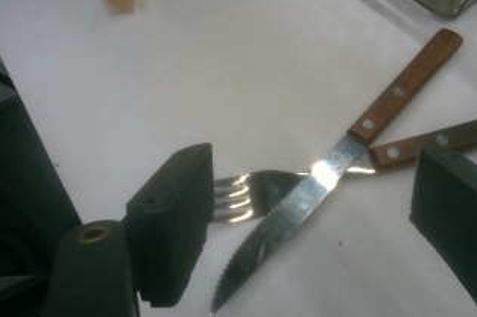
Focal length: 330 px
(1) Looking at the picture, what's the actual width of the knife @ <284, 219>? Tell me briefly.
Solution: 1.2 centimeters wide.
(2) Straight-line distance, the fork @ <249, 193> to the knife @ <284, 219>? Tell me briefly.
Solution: approx 2.4 centimeters
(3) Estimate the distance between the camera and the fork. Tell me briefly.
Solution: Estimated at 17.3 centimeters.
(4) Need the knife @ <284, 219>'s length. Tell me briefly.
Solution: Around 20.0 centimeters long.
